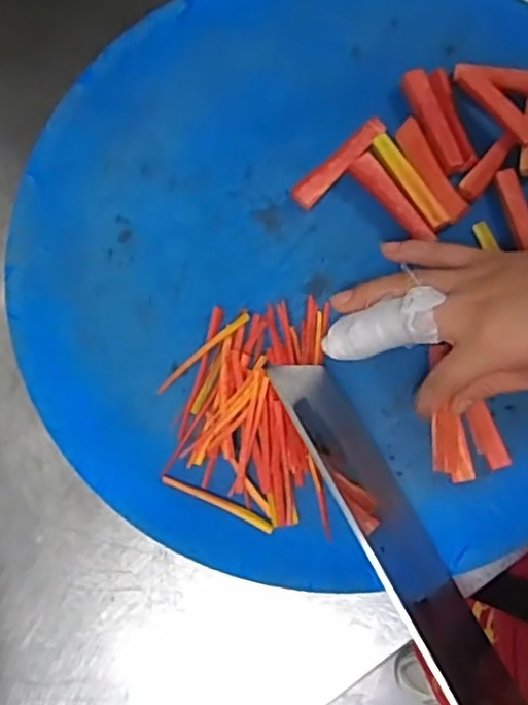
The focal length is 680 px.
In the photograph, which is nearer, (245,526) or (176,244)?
(245,526)

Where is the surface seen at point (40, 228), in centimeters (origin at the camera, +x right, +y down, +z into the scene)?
(-14.2, -7.9, 45.7)

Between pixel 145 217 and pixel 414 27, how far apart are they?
22.3 centimetres

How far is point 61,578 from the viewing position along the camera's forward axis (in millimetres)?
472

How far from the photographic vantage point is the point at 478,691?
1.346 feet

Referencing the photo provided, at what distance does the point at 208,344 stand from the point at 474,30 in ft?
0.906

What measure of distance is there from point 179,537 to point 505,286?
0.229 meters

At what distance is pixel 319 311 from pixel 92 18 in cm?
36.1

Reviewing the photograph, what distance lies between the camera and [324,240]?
17.00 inches

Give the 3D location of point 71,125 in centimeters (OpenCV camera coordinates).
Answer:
(-12.7, -15.0, 47.4)

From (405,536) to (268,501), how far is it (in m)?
0.081

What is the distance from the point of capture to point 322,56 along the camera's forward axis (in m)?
0.468

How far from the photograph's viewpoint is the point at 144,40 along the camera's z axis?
483 mm

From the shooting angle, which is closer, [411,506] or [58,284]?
[411,506]

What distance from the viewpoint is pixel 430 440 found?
1.296 ft

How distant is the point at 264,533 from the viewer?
39.1 centimetres

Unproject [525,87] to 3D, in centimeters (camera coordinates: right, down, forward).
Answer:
(16.5, -16.7, 42.9)

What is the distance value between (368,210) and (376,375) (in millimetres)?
105

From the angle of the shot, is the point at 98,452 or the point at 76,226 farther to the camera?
the point at 76,226

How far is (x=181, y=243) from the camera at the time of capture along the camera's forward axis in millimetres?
445

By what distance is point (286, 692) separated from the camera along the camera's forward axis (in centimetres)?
43.1
